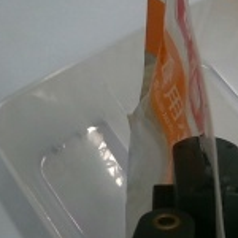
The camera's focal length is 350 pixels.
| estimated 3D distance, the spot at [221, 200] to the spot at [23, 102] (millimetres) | 195 |
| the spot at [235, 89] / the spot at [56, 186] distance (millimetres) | 200 |
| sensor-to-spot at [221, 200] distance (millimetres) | 74 |
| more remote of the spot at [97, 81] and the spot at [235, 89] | spot at [235, 89] |
